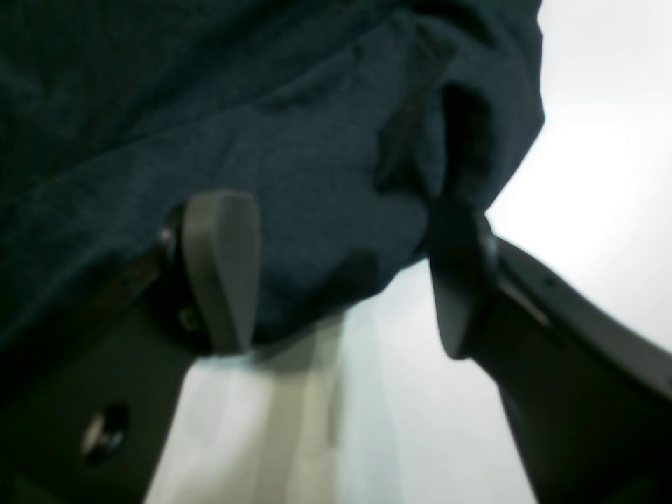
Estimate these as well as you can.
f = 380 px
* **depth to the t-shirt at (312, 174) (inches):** 5.5
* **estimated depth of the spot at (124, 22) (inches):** 6.7
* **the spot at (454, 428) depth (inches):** 5.5
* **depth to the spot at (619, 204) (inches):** 6.2
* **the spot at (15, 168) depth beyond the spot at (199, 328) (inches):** 2.2
